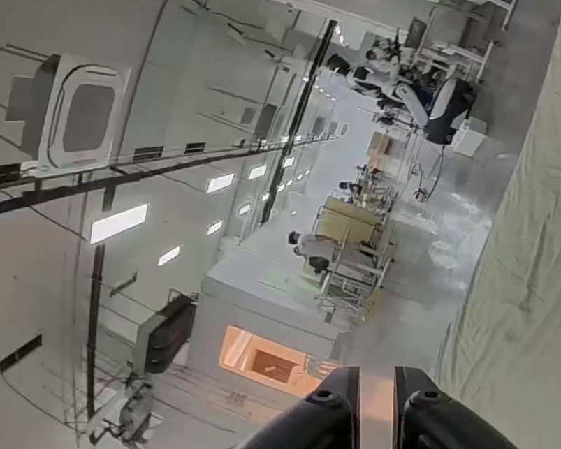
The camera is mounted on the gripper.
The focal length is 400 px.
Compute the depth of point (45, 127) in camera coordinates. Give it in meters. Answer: Roughly 2.886 meters from the viewpoint.
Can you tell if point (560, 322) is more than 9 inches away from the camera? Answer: Yep.
